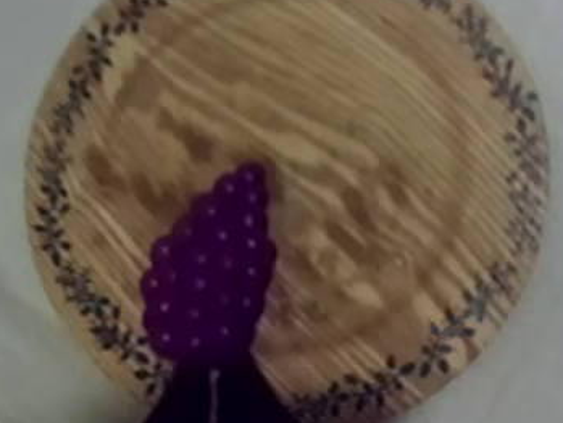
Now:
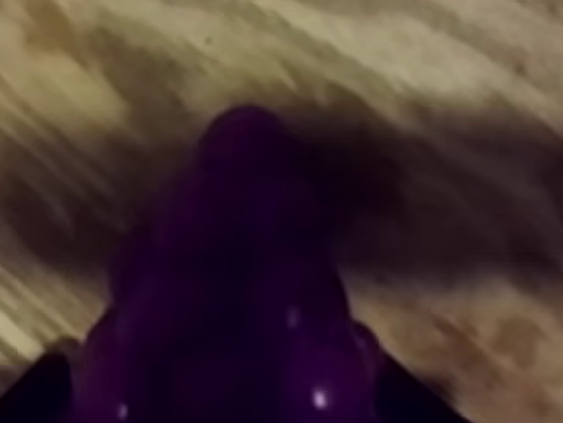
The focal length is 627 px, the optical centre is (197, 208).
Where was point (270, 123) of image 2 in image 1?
[240, 163]
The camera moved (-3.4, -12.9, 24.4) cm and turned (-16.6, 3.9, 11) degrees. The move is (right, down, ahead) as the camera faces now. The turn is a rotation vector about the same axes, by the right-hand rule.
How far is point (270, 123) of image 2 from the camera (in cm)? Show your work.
In image 1: (240, 163)
Lens distortion: small
Corrected for the turn = (240, 163) rotated by (16.6, -3.9, -11) degrees = (170, -31)
Disparity in y = -31 - 123 = -154 px
Pixels from centre = -31 - 208 = -239 px
Depth = (focal length * move down - pixels from centre * move ahead) / disparity = (627 * (-12.9) - (-239) * 24.4) / (-154) = (-8088.3 - (-5831.6)) / (-154) = -2256.7 / (-154) = 14.7 cm
